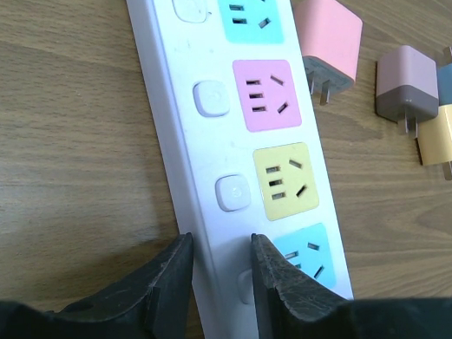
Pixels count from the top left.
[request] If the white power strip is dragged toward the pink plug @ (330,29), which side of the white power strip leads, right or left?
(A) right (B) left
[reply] A
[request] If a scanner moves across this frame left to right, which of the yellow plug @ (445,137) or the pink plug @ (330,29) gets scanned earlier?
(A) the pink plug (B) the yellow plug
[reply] A
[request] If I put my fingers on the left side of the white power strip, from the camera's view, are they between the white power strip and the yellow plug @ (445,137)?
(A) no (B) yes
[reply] A
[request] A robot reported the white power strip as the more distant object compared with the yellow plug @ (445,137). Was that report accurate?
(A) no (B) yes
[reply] A
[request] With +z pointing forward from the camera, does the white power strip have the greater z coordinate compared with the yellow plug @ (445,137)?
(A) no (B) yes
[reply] A
